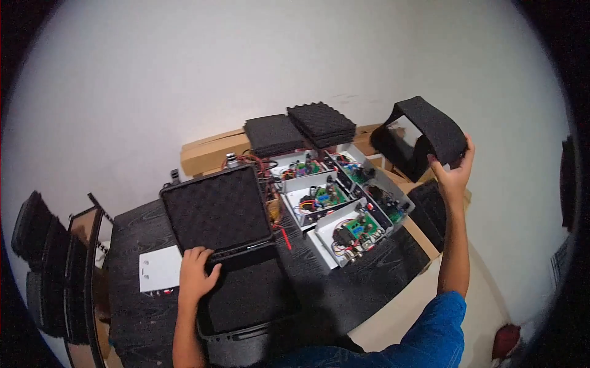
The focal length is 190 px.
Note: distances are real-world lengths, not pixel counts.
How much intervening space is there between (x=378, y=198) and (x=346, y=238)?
0.223 meters

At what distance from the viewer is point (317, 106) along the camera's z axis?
802 millimetres

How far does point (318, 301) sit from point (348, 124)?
2.193 feet

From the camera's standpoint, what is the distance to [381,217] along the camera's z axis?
0.570 meters

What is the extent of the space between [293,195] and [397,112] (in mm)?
418

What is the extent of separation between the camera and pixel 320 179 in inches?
26.00

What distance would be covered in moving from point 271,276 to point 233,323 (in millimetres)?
187

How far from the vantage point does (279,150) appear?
724 millimetres

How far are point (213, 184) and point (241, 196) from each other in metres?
0.081

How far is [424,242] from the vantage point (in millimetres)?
564

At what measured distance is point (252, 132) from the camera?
2.530 feet

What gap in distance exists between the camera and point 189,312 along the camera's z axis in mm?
329

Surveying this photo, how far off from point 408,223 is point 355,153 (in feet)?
1.226

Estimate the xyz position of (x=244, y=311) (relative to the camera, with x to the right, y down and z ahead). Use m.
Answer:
(-0.122, 0.363, 0.435)

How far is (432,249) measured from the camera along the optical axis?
0.545m

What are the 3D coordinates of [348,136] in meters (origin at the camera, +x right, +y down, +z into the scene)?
(0.252, -0.193, 0.729)

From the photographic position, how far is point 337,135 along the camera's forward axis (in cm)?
71.9

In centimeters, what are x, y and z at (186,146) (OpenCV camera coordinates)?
(-59.6, -21.7, 98.3)
